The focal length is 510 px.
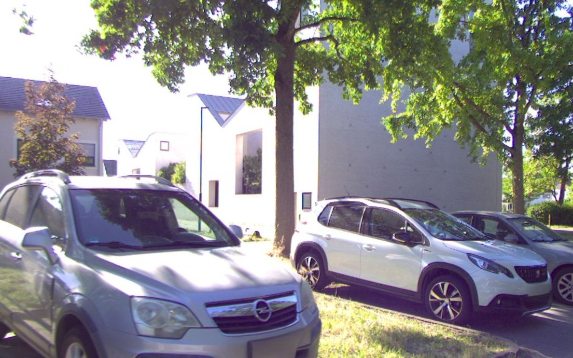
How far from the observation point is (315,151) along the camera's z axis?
1154 inches

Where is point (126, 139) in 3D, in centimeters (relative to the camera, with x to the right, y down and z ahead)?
(-2186, -515, 7031)

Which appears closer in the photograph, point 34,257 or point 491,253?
point 34,257

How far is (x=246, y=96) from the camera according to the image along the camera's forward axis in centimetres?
1550

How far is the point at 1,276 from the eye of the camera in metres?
4.91

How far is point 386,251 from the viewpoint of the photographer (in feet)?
24.0

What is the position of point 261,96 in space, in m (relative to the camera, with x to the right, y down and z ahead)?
(-0.78, -2.39, 15.71)

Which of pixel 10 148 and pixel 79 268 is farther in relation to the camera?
pixel 10 148

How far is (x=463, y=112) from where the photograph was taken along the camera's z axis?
19842mm

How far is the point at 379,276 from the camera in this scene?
7401 millimetres

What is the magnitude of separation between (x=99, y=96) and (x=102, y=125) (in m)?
3.51

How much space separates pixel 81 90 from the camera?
37.3 m

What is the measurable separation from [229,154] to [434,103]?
68.1 feet

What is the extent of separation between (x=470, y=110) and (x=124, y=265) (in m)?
18.0

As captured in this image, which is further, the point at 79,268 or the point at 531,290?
the point at 531,290

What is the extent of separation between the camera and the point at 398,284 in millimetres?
7180

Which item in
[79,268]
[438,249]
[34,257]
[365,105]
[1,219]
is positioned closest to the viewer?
[79,268]

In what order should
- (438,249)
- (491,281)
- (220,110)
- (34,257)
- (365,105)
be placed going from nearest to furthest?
(34,257) → (491,281) → (438,249) → (365,105) → (220,110)

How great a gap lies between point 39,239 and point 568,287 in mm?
7872

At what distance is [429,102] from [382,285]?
49.7ft

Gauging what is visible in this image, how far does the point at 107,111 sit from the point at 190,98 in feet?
42.4

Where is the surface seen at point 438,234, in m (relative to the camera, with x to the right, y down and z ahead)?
(2.01, 0.71, 6.84)

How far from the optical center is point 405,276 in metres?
7.07
